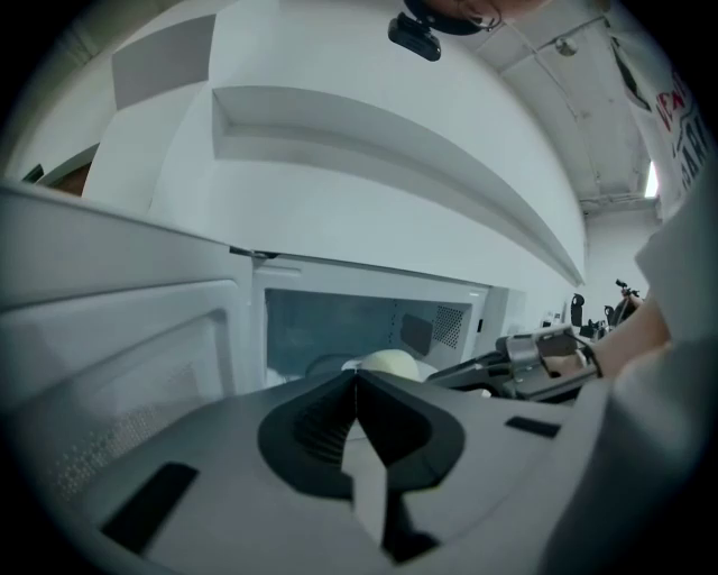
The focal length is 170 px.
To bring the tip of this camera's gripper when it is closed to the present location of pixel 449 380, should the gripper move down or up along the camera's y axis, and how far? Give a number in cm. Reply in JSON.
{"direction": "down", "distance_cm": 4.9}

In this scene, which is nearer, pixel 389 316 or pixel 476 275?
pixel 389 316

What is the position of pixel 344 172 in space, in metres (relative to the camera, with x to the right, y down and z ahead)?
(-0.044, -0.360, 0.469)

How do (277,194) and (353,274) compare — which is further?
(277,194)

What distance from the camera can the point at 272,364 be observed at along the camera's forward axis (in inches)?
10.86

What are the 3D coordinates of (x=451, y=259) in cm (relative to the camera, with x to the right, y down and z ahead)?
(37.0, -11.0, 62.4)

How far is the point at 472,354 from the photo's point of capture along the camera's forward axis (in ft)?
0.81

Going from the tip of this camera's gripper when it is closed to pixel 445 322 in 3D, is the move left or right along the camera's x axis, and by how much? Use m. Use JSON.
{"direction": "right", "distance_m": 0.146}

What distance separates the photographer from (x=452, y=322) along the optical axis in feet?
0.87

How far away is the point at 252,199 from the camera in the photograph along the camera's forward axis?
1.314 ft

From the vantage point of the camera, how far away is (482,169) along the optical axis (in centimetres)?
48.0

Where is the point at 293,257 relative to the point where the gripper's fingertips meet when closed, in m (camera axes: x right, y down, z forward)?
(-0.066, -0.080, 0.034)

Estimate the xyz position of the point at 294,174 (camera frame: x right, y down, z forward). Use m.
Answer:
(-0.189, -0.332, 0.426)

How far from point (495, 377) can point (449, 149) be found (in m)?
0.66

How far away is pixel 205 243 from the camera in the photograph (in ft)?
0.21

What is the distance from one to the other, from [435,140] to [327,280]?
59.7 centimetres

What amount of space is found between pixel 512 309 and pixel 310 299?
41.3 centimetres

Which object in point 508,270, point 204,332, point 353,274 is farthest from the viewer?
point 508,270

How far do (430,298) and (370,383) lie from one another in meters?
0.14

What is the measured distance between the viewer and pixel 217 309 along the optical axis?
0.08 metres

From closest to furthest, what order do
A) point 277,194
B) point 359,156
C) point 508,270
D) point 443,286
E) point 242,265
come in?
point 242,265 → point 443,286 → point 277,194 → point 359,156 → point 508,270

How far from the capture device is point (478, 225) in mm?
662

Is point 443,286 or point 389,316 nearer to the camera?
point 443,286

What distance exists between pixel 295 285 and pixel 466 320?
250 millimetres

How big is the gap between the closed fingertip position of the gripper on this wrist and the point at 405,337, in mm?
304

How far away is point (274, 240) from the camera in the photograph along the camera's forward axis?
1.418 feet

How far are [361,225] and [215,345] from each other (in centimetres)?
48.7
